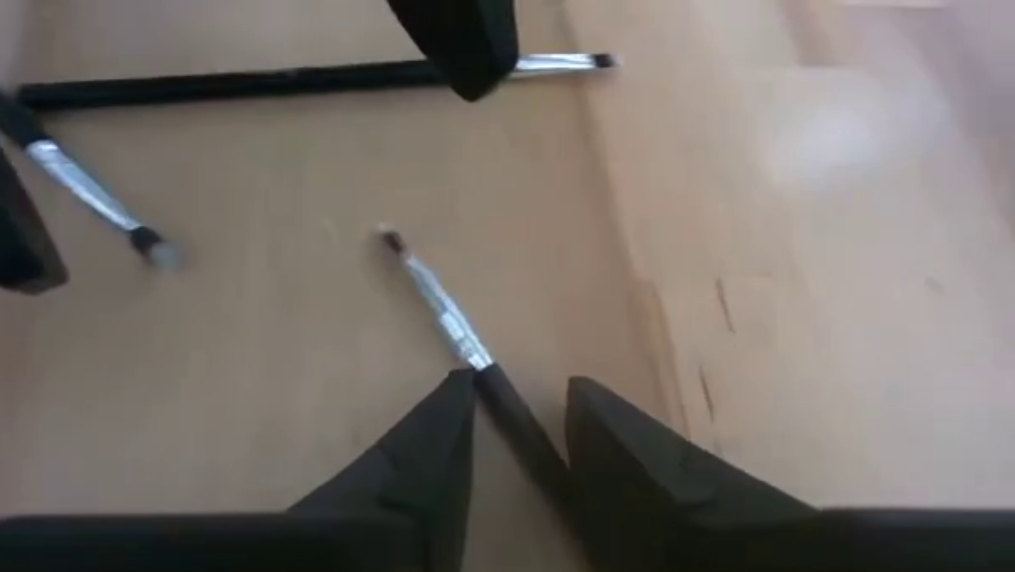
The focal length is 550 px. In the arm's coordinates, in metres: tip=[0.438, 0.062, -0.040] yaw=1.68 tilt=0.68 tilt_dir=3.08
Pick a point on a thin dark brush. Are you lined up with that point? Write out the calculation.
Thin dark brush: pixel (449, 318)
Where the gripper would land if lowered straight down: (520, 401)
Error right in the picture ≈ -0.014 m
Error up in the picture ≈ 0.019 m
Picture right, in the arm's axes = (cos(yaw), sin(yaw)) = (cos(1.68), sin(1.68)) = (-0.109, 0.994)
Picture up, in the arm's axes = (-sin(yaw), cos(yaw)) = (-0.994, -0.109)
Move = error right × picture right + error up × picture up = -0.014 × (-0.109, 0.994) + 0.019 × (-0.994, -0.109) = (-0.017, -0.016) m
Goal = tip + move = (0.438, 0.062) + (-0.017, -0.016) = (0.421, 0.046) m
Distance to move = √((-0.017)² + (-0.016)²) = 0.023 m
Lined up (within 0.02 m)? 0.023 ≥ 0.02, so no
